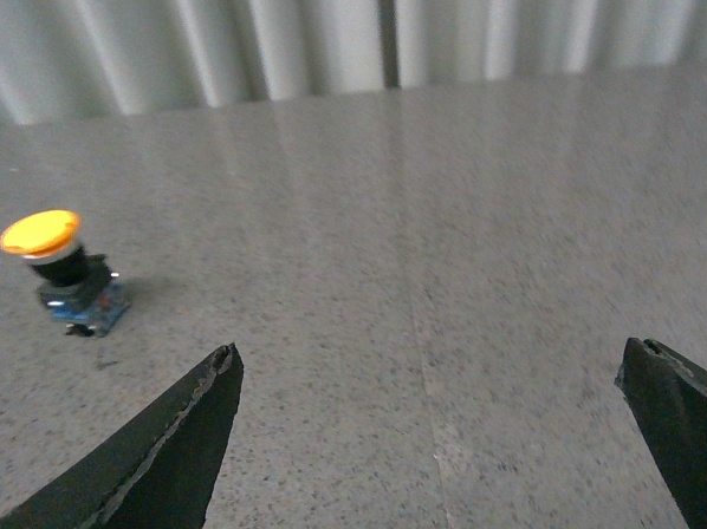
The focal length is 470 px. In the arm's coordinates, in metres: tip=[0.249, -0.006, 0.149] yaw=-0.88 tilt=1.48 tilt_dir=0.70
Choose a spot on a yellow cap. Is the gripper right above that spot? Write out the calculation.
Yellow cap: at (40, 234)
Spot straight below the gripper: below the image
Error right in the image ≈ -0.205 m
Error up in the image ≈ 0.150 m
Image right, in the arm's axes = (cos(yaw), sin(yaw)) = (cos(-0.88), sin(-0.88)) = (0.637, -0.771)
Image up, in the arm's axes = (-sin(yaw), cos(yaw)) = (0.771, 0.637)
Move = error right × image right + error up × image up = -0.205 × (0.637, -0.771) + 0.150 × (0.771, 0.637) = (-0.015, 0.254) m
Goal = tip + move = (0.249, -0.006) + (-0.015, 0.254) = (0.234, 0.248) m
Distance to move = √((-0.015)² + 0.254²) = 0.254 m
Lined up (within 0.02 m)? 0.254 ≥ 0.02, so no
